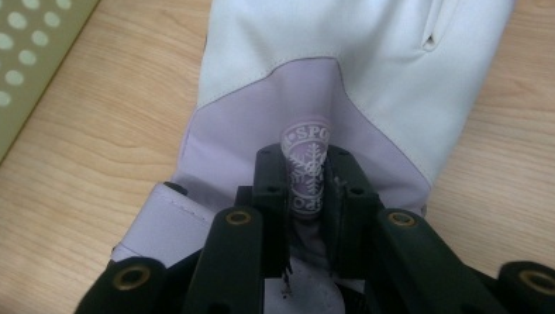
> Need depth of the spot at (116, 95) from the camera. (Unit: millimetres) Number only.
196
> Let me know the depth of the spot at (434, 216). (Unit: millimetres) Number only.
146
> Which sits in front relative to the camera, the top glove at pixel (340, 52) or the spot at (116, 200)?
top glove at pixel (340, 52)
> The spot at (83, 258) is how far from the camera, in millimetres? Number only.
165
